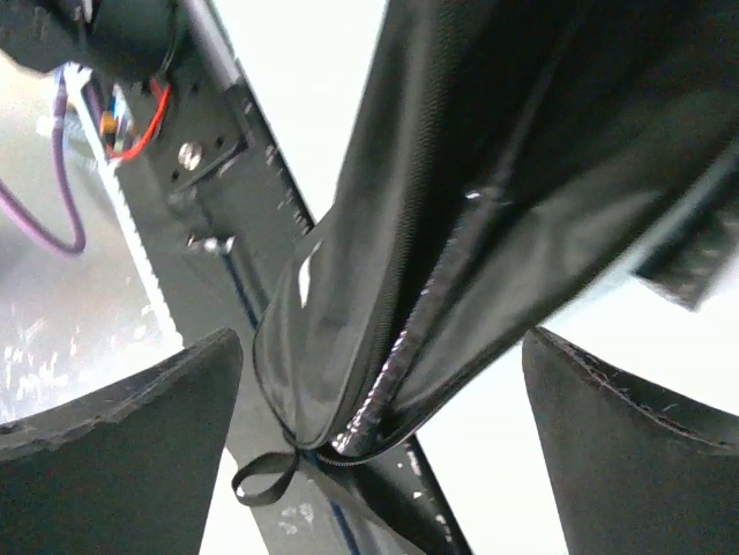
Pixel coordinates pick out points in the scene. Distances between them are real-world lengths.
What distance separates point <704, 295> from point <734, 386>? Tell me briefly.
Around 4 centimeters, point to point.

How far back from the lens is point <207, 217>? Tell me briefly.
Around 33 centimeters.

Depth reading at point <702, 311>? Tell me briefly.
22 centimeters or so.

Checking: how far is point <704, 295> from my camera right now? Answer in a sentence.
The camera is 22 centimeters from point <704, 295>.

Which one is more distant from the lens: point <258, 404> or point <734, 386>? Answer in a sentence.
Point <258, 404> sits farther back.

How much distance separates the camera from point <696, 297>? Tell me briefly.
Roughly 22 centimeters.

